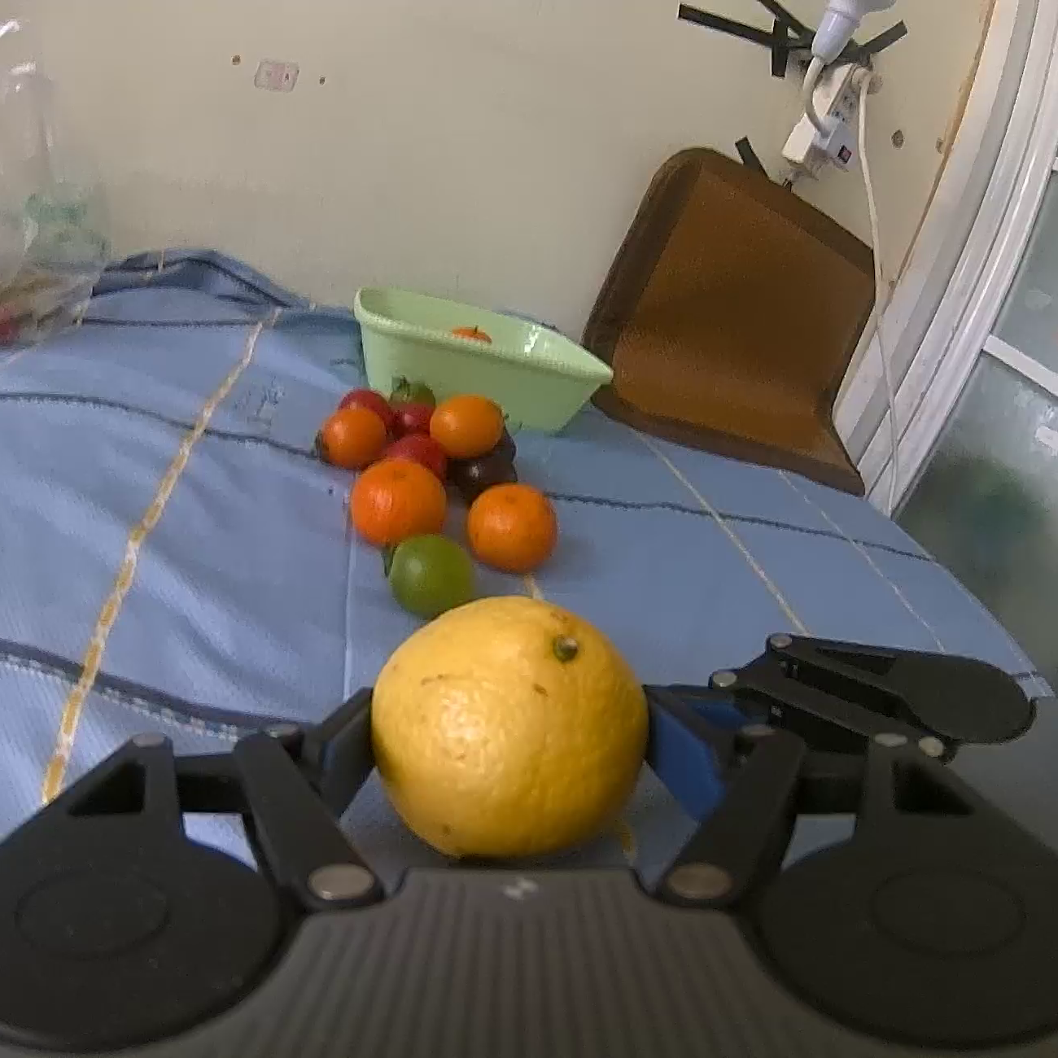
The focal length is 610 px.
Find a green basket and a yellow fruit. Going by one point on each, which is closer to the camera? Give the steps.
Green basket: pixel (534, 373), depth ≈ 36.4 cm
Yellow fruit: pixel (511, 718), depth ≈ 11.1 cm
Compare the depths: 11.1 < 36.4
Closer to the camera: yellow fruit
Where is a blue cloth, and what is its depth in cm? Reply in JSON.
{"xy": [63, 439], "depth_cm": 22.1}
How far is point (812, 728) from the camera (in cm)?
14.2
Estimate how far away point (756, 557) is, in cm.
35.5
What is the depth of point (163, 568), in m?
0.19
